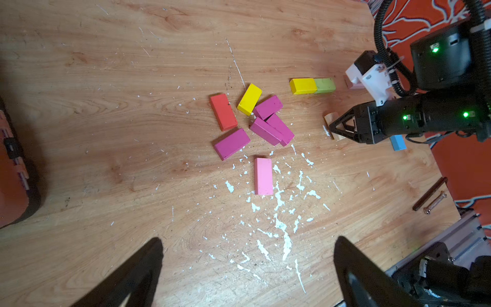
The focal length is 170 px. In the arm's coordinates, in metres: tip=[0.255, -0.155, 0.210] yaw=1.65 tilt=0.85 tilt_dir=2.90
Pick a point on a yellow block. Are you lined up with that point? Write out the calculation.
Yellow block: pixel (248, 102)
Going straight down, the gripper lands at: (206, 223)
Gap right in the picture ≈ 0.062 m
Gap up in the picture ≈ 0.199 m
Picture right, in the arm's axes = (cos(yaw), sin(yaw)) = (cos(1.65), sin(1.65)) = (-0.079, 0.997)
Picture up, in the arm's axes = (-sin(yaw), cos(yaw)) = (-0.997, -0.079)
Move = gap right · picture right + gap up · picture up = 0.062 · (-0.079, 0.997) + 0.199 · (-0.997, -0.079) = (-0.203, 0.046) m
Goal = tip + move = (0.255, -0.155) + (-0.203, 0.046) = (0.052, -0.109) m
Distance to move = √((-0.203)² + 0.046²) = 0.208 m
Lined up (within 0.02 m)? 0.208 ≥ 0.02, so no
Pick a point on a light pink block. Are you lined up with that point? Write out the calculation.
Light pink block: pixel (263, 174)
Going straight down, the gripper lands at: (206, 223)
Gap right in the picture ≈ 0.091 m
Gap up in the picture ≈ 0.072 m
Picture right, in the arm's axes = (cos(yaw), sin(yaw)) = (cos(1.65), sin(1.65)) = (-0.079, 0.997)
Picture up, in the arm's axes = (-sin(yaw), cos(yaw)) = (-0.997, -0.079)
Move = gap right · picture right + gap up · picture up = 0.091 · (-0.079, 0.997) + 0.072 · (-0.997, -0.079) = (-0.079, 0.085) m
Goal = tip + move = (0.255, -0.155) + (-0.079, 0.085) = (0.176, -0.070) m
Distance to move = √((-0.079)² + 0.085²) = 0.116 m
Lined up (within 0.02 m)? 0.116 ≥ 0.02, so no
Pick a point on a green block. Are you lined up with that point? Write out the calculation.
Green block: pixel (326, 86)
Going straight down, the gripper lands at: (206, 223)
Gap right in the picture ≈ 0.258 m
Gap up in the picture ≈ 0.275 m
Picture right, in the arm's axes = (cos(yaw), sin(yaw)) = (cos(1.65), sin(1.65)) = (-0.079, 0.997)
Picture up, in the arm's axes = (-sin(yaw), cos(yaw)) = (-0.997, -0.079)
Move = gap right · picture right + gap up · picture up = 0.258 · (-0.079, 0.997) + 0.275 · (-0.997, -0.079) = (-0.295, 0.236) m
Goal = tip + move = (0.255, -0.155) + (-0.295, 0.236) = (-0.040, 0.081) m
Distance to move = √((-0.295)² + 0.236²) = 0.378 m
Lined up (within 0.02 m)? 0.378 ≥ 0.02, so no
